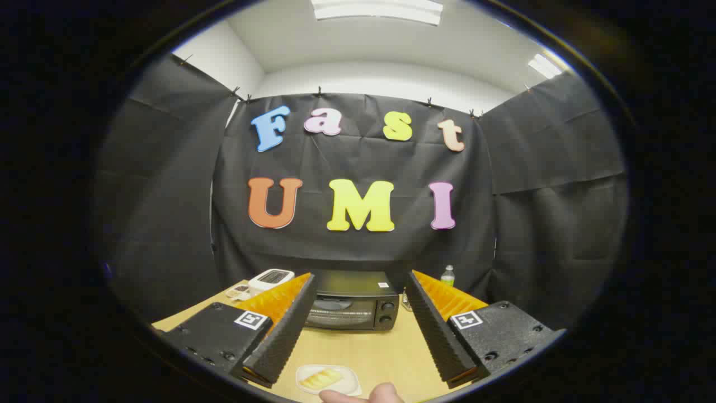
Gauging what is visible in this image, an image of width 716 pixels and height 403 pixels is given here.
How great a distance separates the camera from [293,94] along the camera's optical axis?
1059 mm

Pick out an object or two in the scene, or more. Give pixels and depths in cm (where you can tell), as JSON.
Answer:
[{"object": "black toaster oven", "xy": [353, 304], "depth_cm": 43.2}, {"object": "white appliance", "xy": [271, 277], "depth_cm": 56.7}, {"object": "small white plate", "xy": [348, 385]}, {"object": "wooden table", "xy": [380, 347]}, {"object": "green cap", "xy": [447, 275], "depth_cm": 62.5}]

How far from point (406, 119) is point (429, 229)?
0.85m

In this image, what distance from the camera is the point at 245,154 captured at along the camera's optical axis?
93.3 cm

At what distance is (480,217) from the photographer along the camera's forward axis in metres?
0.97

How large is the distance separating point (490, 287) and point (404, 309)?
712 mm

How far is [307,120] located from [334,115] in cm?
17.7

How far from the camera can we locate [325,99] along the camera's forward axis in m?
1.09

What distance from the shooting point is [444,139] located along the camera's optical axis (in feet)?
3.58

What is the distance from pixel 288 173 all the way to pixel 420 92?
4.321ft

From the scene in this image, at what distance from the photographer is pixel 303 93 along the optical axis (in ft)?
3.52

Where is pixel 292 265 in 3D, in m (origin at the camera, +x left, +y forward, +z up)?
(0.349, 0.821, -0.318)

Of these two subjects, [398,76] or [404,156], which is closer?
[404,156]

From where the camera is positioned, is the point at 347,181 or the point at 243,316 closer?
the point at 243,316

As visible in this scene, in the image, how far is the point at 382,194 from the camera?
0.97 meters

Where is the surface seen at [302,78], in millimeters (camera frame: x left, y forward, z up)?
(523, 1132, 1300)

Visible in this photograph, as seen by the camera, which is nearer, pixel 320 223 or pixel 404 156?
pixel 320 223

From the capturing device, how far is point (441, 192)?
0.98 meters
